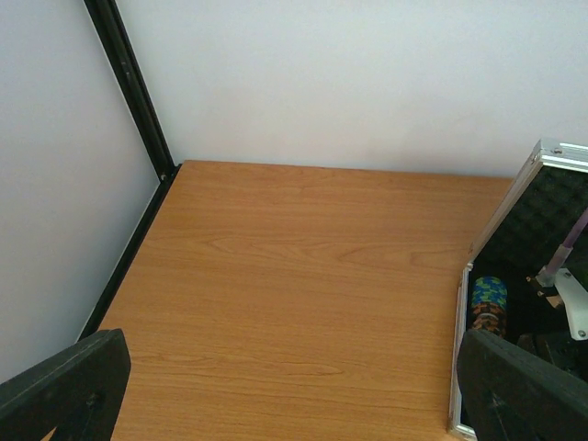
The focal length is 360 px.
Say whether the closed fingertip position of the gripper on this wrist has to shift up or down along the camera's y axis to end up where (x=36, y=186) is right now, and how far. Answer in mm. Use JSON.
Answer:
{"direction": "up", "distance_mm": 77}

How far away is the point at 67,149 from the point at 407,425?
1.768 feet

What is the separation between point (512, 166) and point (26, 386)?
2.389ft

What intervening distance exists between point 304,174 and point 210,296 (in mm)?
289

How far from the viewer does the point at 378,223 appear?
58.0cm

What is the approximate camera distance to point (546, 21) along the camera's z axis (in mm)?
457

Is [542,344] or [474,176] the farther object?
[474,176]

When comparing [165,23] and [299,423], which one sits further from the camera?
[165,23]

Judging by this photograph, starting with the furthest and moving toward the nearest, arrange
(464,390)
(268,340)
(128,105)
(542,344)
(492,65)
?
(128,105)
(492,65)
(268,340)
(542,344)
(464,390)

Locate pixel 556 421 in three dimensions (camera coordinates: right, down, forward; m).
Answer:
(0.045, 0.034, 0.061)

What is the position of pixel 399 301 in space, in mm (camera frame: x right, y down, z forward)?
(147, 108, 485)

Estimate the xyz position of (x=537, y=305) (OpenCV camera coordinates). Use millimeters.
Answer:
(310, 105, 447)

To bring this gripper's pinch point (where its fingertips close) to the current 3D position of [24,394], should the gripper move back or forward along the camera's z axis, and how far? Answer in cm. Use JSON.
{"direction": "back", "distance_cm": 3.4}

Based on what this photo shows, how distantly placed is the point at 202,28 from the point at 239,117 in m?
0.149

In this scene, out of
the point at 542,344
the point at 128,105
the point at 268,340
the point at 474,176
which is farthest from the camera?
the point at 474,176

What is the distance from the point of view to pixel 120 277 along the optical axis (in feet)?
1.898

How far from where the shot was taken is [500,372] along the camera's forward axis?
7.6 cm

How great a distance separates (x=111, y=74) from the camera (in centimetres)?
55.4

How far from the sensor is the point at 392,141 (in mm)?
622

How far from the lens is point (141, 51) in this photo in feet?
1.823

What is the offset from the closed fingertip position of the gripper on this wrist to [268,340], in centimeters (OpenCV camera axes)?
(-2.8, 11.5, 35.9)

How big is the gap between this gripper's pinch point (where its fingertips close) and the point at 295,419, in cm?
34.9

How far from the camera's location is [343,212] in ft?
1.963

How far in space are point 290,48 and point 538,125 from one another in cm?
40.9

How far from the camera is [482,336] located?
85 mm

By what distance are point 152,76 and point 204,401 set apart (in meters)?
0.496

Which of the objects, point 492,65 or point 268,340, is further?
point 492,65
